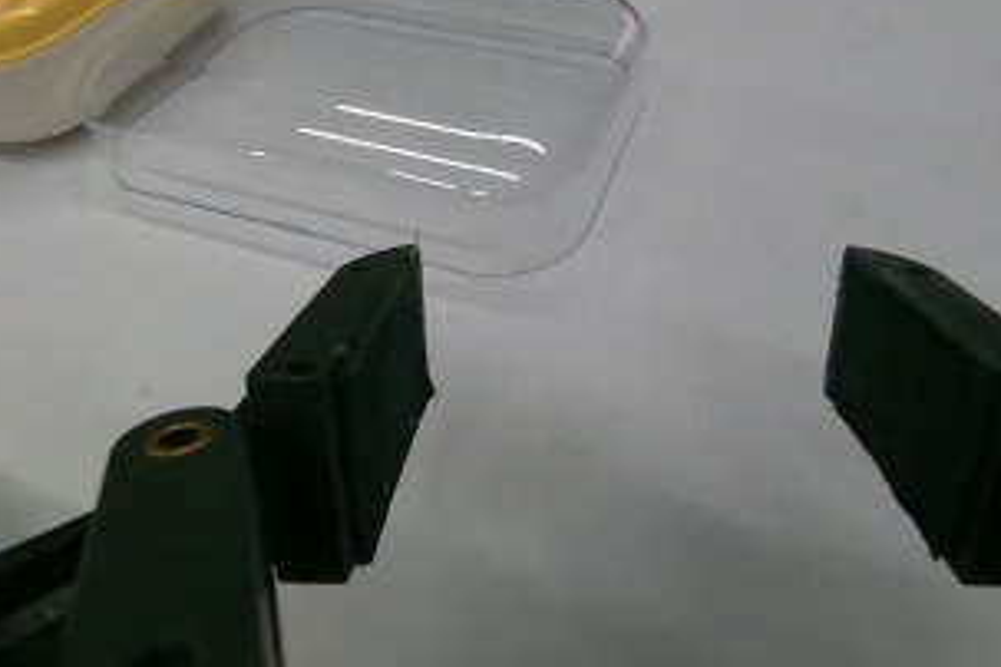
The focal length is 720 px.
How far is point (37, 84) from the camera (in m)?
0.171
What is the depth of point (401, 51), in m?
0.218
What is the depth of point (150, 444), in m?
0.064
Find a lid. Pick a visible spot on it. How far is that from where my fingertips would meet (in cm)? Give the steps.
Where the fingertips would meet: at (623, 312), depth ≈ 11.2 cm
Lid: at (394, 100), depth ≈ 20.1 cm
Forward = object depth - fingertip depth = 20.1 - 11.2 = 8.9 cm
Right of the fingertips ≈ -5.7 cm
Down from the fingertips ≈ -5.4 cm
Distance = sqrt(forward^2 + right^2 + down^2) = sqrt(8.9^2 + (-5.7)^2 + (-5.4)^2) = 11.9 cm
